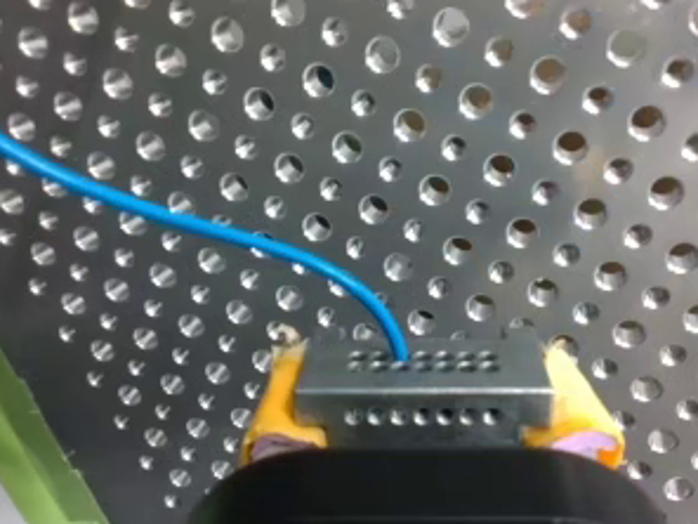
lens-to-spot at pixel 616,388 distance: 21.5cm
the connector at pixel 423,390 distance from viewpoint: 10.9cm
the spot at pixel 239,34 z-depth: 20.4cm
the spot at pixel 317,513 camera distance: 7.9cm
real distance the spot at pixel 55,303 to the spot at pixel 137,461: 7.2cm
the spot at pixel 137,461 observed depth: 28.9cm
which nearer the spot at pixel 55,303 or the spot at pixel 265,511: the spot at pixel 265,511
